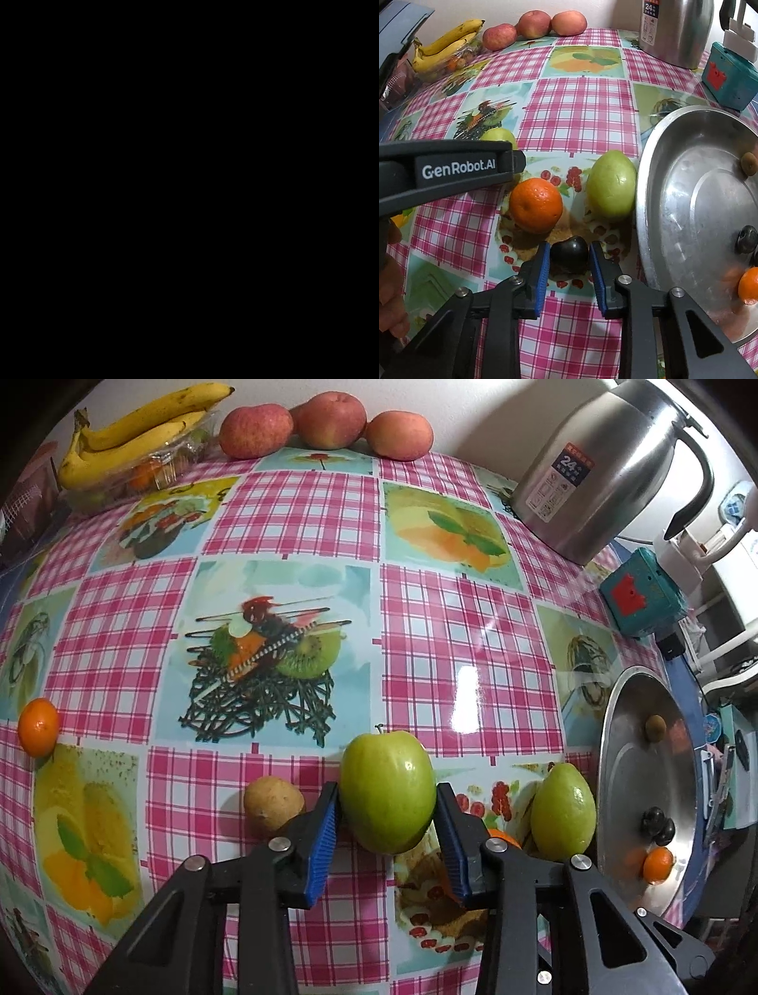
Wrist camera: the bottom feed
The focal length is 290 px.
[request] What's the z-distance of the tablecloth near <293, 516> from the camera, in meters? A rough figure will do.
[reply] 0.17 meters
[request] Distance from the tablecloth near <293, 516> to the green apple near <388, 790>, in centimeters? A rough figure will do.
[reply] 20 centimeters
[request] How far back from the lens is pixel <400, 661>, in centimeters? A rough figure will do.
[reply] 16 centimeters
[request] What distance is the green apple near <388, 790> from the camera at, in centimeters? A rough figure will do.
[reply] 10 centimeters
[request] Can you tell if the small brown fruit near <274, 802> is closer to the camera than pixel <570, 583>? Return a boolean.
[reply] true
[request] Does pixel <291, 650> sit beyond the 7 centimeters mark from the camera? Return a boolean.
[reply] true
